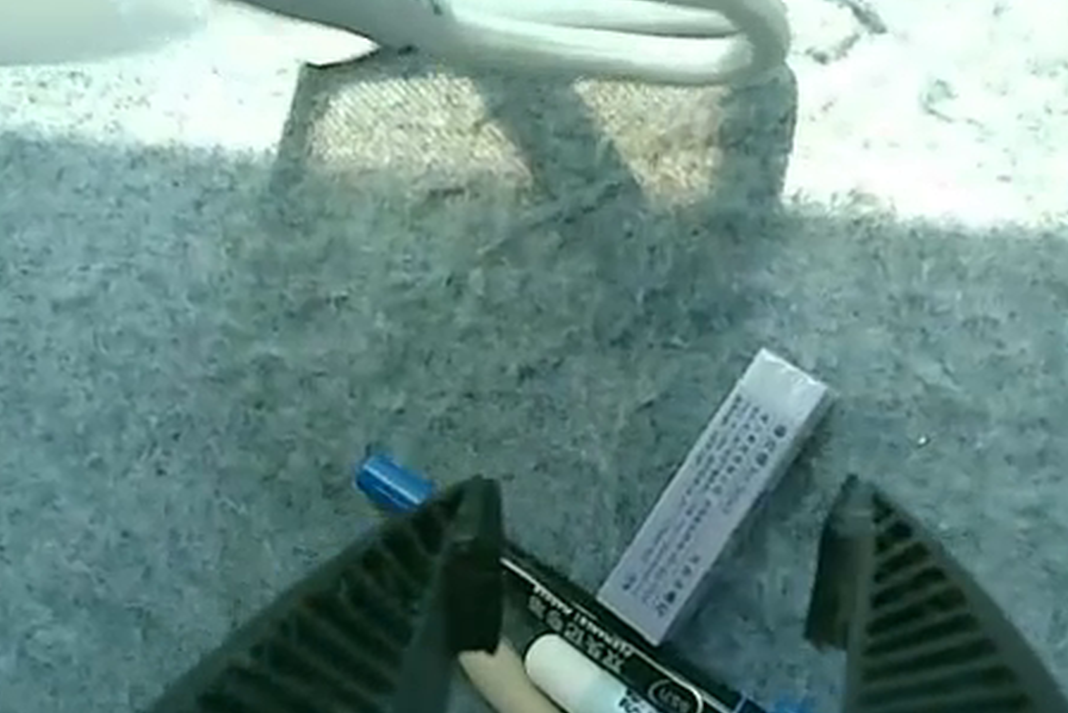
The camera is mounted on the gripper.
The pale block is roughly 18 millimeters across.
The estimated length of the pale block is 61 millimeters.
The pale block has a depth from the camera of 212 millimeters.
